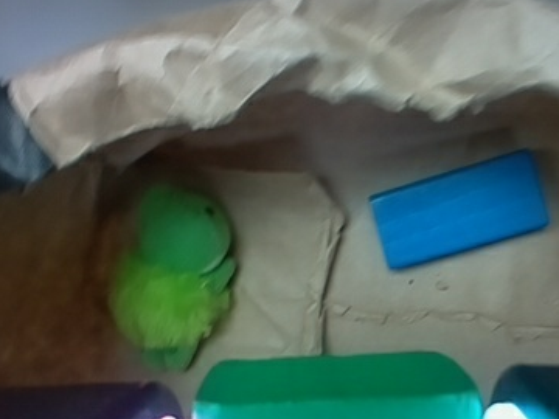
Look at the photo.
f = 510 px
Need depth of the blue rectangular block from the camera.
Answer: 0.19 meters
